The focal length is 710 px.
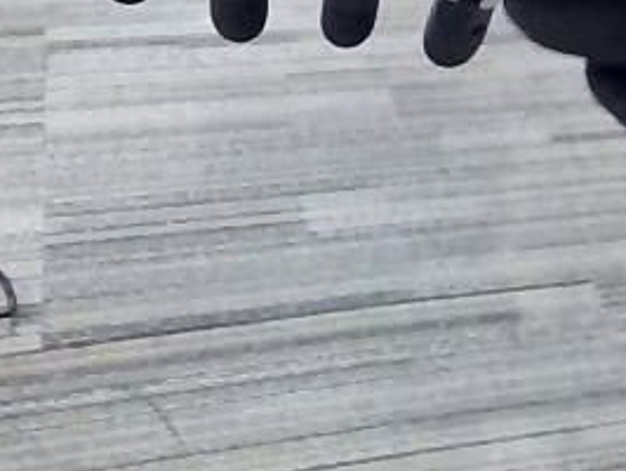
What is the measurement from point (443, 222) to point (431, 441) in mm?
168

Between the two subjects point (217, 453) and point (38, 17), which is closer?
point (217, 453)

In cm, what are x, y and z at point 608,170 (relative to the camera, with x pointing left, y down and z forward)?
(-26.1, -5.6, 60.6)

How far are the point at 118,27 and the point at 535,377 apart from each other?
472 mm

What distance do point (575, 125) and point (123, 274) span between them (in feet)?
1.329

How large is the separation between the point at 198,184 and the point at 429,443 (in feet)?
0.892

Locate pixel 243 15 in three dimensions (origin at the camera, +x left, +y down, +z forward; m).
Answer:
(0.021, -0.066, 0.209)

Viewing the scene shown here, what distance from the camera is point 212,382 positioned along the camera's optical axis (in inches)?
21.85

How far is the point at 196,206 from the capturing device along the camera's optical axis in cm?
60.0

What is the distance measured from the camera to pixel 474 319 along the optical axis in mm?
566

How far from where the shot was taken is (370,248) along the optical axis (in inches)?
23.06

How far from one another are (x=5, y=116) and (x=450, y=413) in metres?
0.437

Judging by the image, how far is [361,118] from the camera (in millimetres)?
625

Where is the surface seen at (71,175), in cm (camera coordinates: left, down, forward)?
(19.6, -5.2, 61.1)

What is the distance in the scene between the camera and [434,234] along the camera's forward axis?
1.932 ft

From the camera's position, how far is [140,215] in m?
0.599

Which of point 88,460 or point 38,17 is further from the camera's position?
point 38,17

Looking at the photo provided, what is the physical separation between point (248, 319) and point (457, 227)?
183 millimetres

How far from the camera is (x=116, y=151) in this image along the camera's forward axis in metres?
0.616

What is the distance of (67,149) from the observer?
61.8 cm
